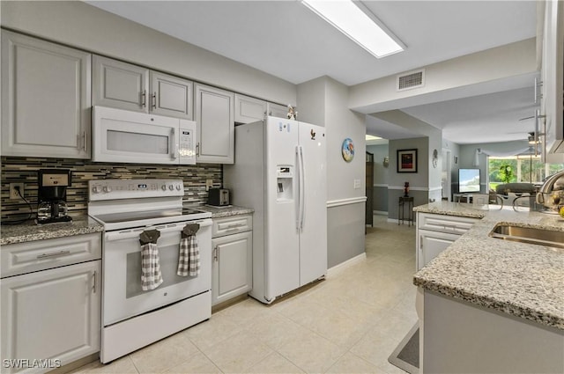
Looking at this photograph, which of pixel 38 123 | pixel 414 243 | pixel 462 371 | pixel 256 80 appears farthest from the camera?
pixel 414 243

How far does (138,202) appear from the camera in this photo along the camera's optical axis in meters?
2.34

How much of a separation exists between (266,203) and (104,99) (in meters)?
1.55

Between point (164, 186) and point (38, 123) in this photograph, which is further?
point (164, 186)

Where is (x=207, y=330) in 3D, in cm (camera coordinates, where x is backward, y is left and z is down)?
(-213, 60, 116)

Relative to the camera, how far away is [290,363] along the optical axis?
5.74 feet

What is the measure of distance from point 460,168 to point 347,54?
31.0 ft

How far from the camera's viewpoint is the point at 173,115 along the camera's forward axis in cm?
238

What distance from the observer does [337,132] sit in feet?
11.1

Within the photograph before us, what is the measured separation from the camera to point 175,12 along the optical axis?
2.01 metres

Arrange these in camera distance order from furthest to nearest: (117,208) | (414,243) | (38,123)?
(414,243) > (117,208) > (38,123)

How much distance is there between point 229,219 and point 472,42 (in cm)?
275

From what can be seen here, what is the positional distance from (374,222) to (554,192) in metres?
5.03

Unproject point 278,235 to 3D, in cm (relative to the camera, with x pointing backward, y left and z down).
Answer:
(-258, 4, 48)

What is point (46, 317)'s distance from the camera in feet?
5.11

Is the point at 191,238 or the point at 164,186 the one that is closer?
the point at 191,238

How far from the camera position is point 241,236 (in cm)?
256

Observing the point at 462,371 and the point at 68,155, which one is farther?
the point at 68,155

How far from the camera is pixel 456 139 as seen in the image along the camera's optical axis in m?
8.76

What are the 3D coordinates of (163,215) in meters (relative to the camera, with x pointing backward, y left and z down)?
(-2.12, 0.96, 0.23)

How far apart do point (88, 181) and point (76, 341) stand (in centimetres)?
116

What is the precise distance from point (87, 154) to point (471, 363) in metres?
2.50

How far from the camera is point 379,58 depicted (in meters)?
2.70
